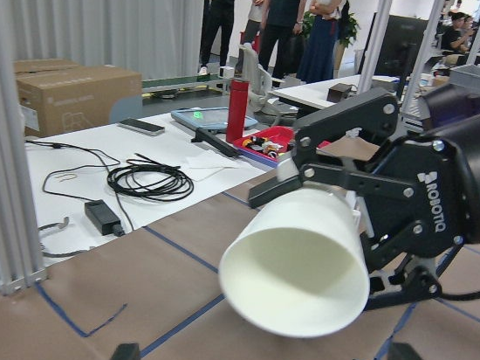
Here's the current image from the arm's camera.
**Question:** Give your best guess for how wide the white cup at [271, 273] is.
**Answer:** 9.3 centimeters.

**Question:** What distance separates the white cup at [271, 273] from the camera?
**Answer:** 27.7 centimeters.

